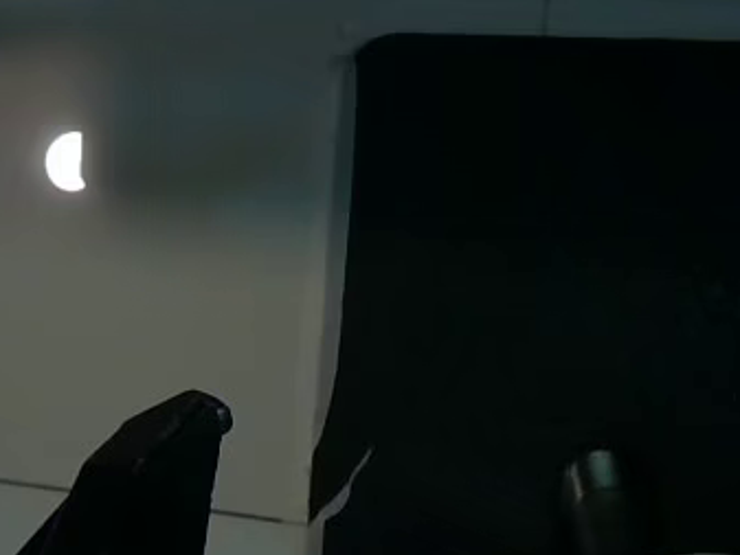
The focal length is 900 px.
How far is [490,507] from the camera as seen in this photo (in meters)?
0.67

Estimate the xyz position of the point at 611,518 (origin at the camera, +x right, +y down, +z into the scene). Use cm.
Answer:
(17.4, 17.3, 62.7)

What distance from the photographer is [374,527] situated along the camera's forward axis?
2.275ft

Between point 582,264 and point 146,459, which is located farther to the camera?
point 582,264

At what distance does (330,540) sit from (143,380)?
20.2 centimetres

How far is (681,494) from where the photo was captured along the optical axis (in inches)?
25.25

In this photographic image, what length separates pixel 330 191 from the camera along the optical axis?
2.343 feet

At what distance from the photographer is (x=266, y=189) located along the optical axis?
0.73 m

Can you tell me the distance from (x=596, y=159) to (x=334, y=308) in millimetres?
232

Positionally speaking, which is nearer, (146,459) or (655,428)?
(146,459)

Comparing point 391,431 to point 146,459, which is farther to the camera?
point 391,431

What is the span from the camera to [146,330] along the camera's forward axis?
0.74 m

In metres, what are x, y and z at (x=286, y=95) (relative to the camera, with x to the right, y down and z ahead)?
(-0.066, -0.147, 0.728)

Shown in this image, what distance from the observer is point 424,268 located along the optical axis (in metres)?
0.69

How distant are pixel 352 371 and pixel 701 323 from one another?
267 mm

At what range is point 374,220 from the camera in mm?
705

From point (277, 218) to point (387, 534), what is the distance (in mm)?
265

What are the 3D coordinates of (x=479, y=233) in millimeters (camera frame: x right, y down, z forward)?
(86, -33, 685)

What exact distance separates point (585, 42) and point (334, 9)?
0.659 feet

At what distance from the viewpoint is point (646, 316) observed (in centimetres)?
65.5

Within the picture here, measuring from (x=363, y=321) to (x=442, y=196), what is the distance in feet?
0.38
